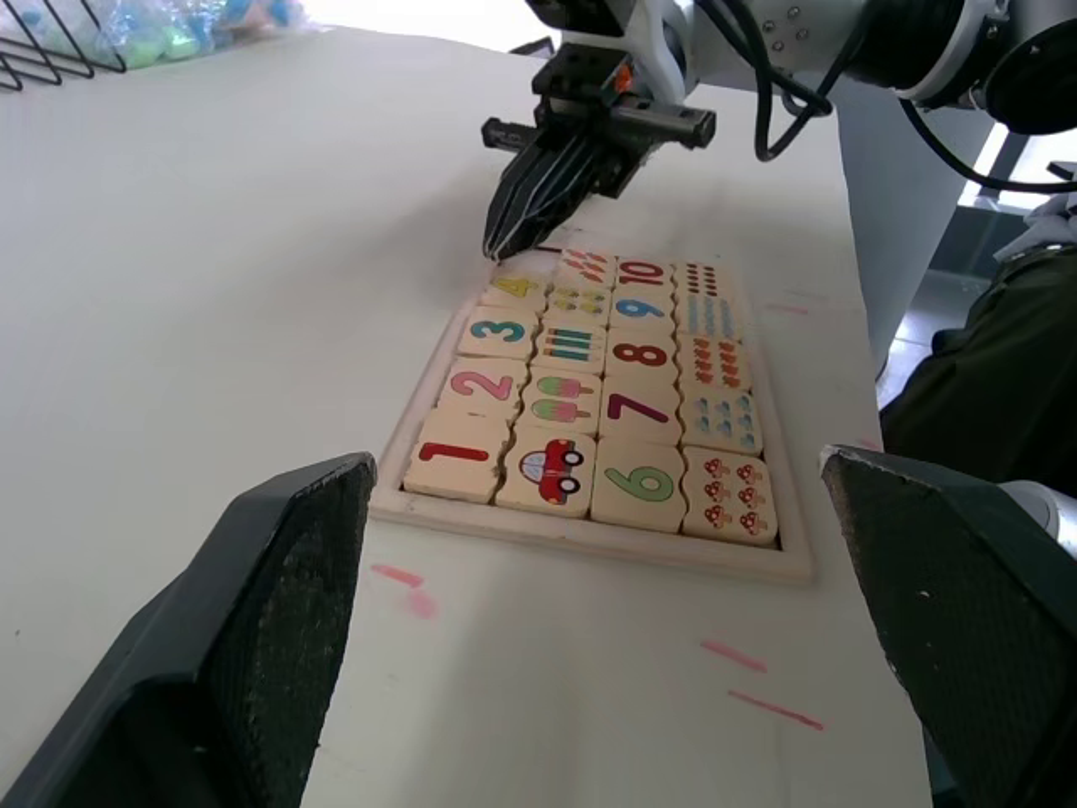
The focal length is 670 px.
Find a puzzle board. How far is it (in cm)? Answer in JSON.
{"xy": [593, 413], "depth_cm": 23.1}
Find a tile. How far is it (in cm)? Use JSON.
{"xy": [547, 463], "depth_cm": 20.8}
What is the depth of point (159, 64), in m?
0.563
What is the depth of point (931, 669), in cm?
7.5
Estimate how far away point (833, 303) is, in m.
0.326
